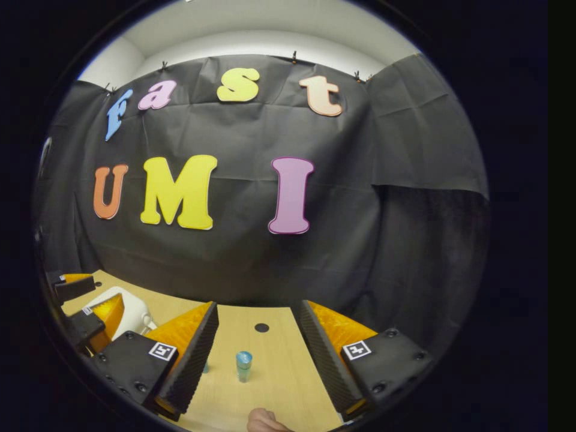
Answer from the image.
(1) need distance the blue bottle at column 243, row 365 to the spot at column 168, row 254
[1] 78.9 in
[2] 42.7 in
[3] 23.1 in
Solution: 3
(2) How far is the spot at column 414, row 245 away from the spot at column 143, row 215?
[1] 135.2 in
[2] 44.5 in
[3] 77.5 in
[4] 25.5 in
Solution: 2
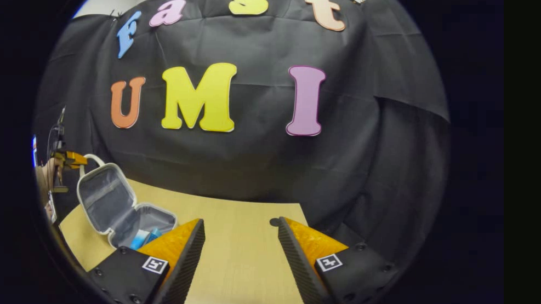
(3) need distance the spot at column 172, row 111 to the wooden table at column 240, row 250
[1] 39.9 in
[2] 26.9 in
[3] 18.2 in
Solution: 2
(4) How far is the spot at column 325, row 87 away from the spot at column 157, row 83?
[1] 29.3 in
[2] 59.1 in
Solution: 1
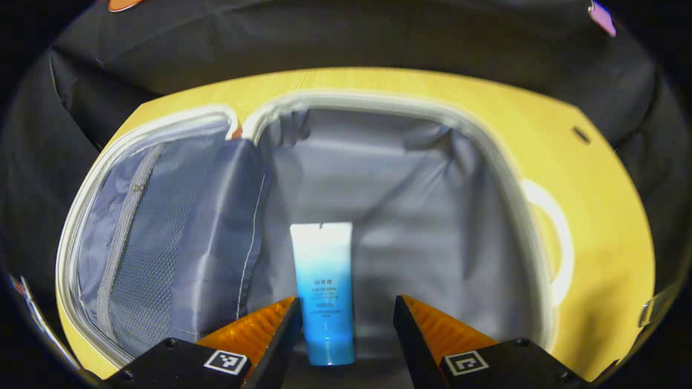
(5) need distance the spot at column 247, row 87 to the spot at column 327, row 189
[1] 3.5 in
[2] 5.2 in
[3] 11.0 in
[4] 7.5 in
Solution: 3
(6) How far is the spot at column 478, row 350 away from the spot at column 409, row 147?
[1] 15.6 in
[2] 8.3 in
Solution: 2
